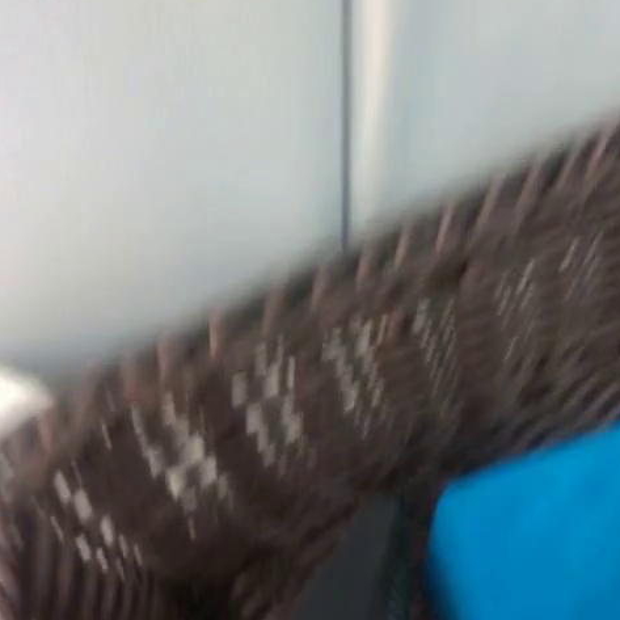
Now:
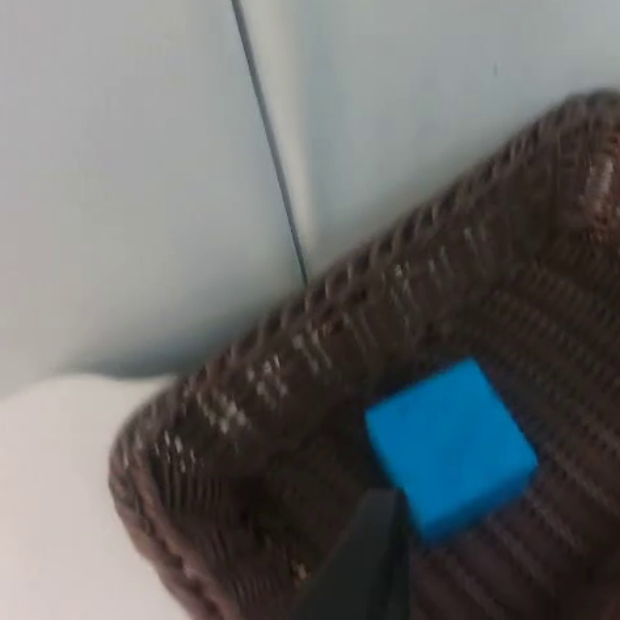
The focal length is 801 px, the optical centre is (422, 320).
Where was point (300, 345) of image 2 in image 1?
[335, 350]
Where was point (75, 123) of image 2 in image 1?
out of view
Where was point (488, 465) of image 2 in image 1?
out of view
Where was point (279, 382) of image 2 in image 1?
[289, 413]
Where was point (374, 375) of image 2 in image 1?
[441, 432]
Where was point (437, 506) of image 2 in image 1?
out of view
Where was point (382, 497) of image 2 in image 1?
on the gripper
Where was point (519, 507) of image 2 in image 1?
out of view
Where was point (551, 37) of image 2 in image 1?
out of view
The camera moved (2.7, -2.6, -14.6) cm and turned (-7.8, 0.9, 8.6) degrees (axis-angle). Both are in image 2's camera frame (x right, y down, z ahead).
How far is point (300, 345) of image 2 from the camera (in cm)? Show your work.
Match in image 1: (335, 350)
Lens distortion: small
With the camera's turn undone = (335, 350) rotated by (7.8, -0.9, -8.6) degrees = (319, 255)
Parallax in y = 255 - 345 = -90 px
Pixels from centre = 255 - 320 = -65 px
Depth = (focal length × move down - pixels from centre × move ahead) / parallax = (801 × (-2.6) - (-65) × (-14.6)) / (-90) = (-2082.6 - 949) / (-90) = -3031.6 / (-90) = 33.7 cm
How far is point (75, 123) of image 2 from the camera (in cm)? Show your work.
Match in image 1: out of view, so can't triangulate
Depth ≈ 26.9 cm
